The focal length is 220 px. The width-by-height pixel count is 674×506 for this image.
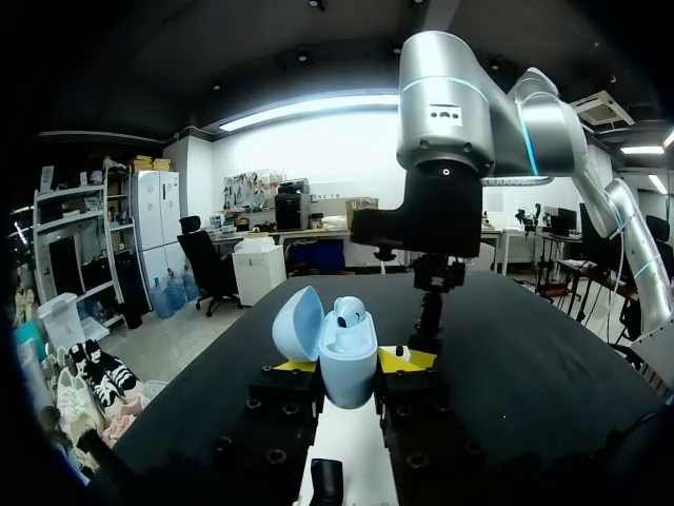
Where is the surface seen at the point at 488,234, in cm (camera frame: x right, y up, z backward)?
(147.5, 33.7, -208.4)

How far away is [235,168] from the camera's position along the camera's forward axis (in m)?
3.062

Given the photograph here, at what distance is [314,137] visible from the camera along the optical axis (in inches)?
113.04

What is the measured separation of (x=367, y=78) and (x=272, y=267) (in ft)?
8.623

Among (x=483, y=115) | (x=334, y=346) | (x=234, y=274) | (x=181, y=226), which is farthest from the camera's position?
(x=234, y=274)

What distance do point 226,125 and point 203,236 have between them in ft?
6.427

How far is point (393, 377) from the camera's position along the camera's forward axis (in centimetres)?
7.3

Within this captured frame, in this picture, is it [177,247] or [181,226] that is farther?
[177,247]

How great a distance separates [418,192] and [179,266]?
3.573 meters

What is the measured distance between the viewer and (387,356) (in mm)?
91

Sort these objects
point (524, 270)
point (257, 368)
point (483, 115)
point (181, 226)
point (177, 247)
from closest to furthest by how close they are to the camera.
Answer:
point (483, 115) < point (257, 368) < point (181, 226) < point (177, 247) < point (524, 270)

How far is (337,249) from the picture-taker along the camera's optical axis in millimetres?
2869

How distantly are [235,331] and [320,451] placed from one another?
0.293 m

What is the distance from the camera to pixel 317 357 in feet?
0.279

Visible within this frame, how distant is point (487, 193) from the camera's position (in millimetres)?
2498

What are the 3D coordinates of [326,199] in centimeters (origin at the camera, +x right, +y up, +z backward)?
(-35.2, 90.6, -296.4)

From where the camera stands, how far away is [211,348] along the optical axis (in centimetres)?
30.1

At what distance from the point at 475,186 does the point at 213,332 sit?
7.323 ft

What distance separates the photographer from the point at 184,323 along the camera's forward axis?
1.850 m

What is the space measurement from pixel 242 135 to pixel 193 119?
97.4 cm

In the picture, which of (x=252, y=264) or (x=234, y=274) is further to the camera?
(x=234, y=274)

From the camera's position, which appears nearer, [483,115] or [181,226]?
[483,115]

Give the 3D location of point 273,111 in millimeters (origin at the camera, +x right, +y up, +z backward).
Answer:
(-1076, 2095, -2349)
